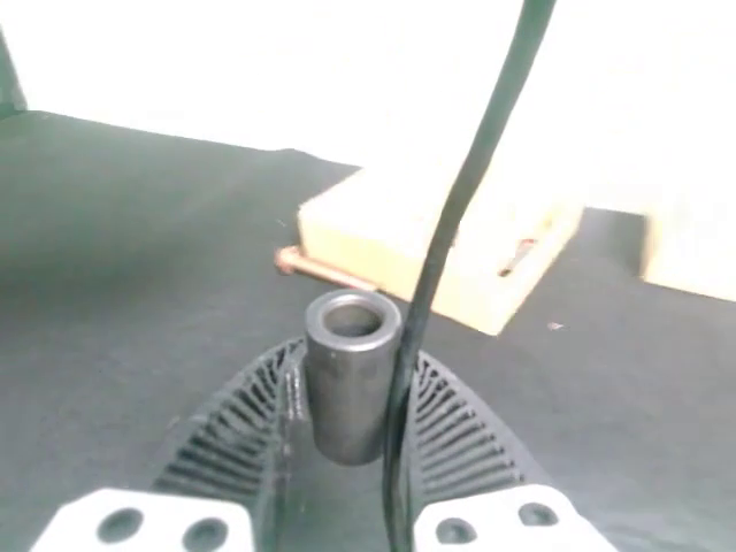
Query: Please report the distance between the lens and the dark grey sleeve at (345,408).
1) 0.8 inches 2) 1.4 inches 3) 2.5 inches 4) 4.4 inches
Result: 4)
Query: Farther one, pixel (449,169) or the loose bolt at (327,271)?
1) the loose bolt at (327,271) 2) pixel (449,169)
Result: 2)
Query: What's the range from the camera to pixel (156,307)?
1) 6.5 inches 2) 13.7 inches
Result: 2)
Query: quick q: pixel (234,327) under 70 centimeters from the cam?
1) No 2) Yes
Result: 2)
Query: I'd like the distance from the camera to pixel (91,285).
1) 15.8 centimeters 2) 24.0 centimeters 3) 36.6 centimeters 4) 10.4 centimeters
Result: 3)
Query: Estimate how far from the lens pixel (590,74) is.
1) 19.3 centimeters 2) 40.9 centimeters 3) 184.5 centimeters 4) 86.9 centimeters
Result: 2)
